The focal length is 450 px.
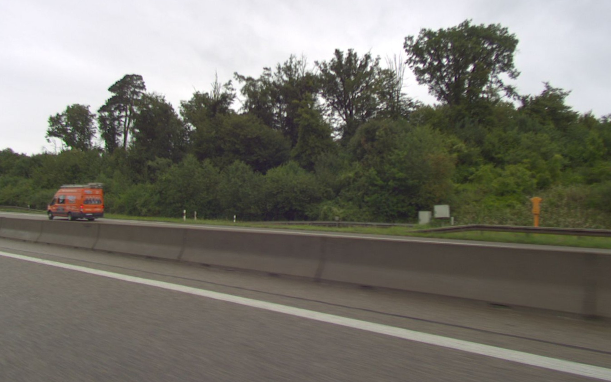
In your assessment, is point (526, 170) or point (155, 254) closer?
point (155, 254)

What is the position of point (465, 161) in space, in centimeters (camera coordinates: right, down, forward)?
(1909, -338, 5677)

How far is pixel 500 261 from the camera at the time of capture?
21.7ft

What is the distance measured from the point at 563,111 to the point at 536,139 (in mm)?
31728

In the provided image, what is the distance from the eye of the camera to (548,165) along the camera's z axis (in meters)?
47.9

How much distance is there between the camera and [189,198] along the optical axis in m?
55.1

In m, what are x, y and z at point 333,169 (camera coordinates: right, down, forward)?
(3.36, -2.61, 56.22)

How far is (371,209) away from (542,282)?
3997 centimetres

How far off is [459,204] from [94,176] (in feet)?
180

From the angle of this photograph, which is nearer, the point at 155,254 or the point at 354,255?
the point at 354,255

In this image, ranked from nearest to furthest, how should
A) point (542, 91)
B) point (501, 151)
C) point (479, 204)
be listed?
point (479, 204), point (501, 151), point (542, 91)

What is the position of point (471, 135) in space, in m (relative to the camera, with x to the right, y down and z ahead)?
(21.85, -7.15, 62.73)

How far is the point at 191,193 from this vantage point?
53812 millimetres

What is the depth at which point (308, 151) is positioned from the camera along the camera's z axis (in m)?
65.5

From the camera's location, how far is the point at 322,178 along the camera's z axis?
1967 inches

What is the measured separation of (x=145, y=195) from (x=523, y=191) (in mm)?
42308

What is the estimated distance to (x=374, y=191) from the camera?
4638 centimetres

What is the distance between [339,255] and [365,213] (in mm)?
38071

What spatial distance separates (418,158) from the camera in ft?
144

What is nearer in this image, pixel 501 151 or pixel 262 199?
pixel 262 199

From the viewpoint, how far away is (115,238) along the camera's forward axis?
12.3 m

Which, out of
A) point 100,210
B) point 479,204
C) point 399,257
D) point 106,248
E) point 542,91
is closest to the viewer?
point 399,257

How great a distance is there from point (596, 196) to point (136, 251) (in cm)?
4577
